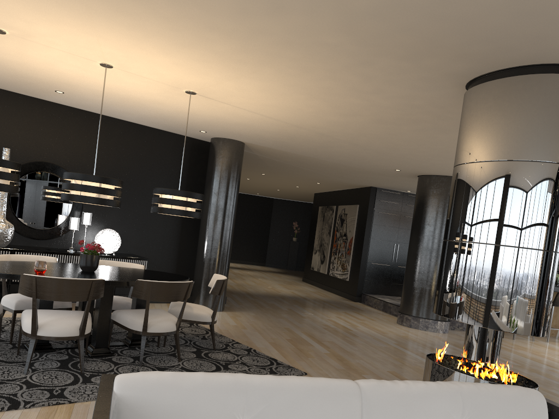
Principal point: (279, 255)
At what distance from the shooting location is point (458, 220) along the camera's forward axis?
3665 millimetres

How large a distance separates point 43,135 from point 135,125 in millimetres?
1297

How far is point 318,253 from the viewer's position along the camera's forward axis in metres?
13.8

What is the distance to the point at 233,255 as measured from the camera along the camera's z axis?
739 inches

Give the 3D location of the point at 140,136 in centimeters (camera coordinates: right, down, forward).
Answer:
(-211, -181, 729)

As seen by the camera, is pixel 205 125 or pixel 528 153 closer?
pixel 528 153

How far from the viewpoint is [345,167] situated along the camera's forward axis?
29.3 ft

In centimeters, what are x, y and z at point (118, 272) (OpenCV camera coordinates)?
(-163, 17, 487)

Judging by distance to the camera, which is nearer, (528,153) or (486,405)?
(486,405)

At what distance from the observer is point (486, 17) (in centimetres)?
274

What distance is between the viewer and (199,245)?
770 cm

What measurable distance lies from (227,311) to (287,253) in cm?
1142

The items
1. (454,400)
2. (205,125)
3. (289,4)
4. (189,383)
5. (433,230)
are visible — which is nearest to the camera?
(189,383)

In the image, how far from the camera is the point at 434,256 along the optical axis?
8.43 m

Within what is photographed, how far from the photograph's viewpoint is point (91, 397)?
347cm

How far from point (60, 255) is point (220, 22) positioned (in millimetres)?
4114

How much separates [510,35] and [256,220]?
637 inches

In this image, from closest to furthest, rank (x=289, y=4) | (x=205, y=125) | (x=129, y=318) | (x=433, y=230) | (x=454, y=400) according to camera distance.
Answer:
(x=454, y=400) < (x=289, y=4) < (x=129, y=318) < (x=205, y=125) < (x=433, y=230)

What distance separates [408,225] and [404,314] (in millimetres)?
3466

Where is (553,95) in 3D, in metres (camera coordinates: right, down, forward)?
(1.84, -1.07, 3.23)

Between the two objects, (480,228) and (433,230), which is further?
(433,230)

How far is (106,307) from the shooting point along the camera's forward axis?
452 centimetres

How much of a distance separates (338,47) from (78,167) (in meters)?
4.69
